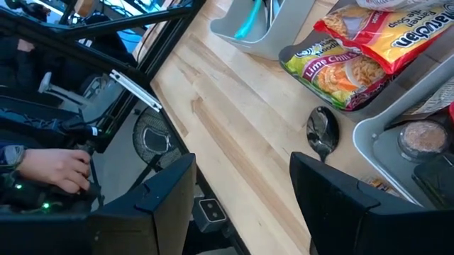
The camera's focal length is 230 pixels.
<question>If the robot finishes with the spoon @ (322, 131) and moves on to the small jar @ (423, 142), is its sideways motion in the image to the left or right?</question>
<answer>right</answer>
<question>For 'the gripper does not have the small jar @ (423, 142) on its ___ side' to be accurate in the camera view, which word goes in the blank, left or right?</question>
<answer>left</answer>
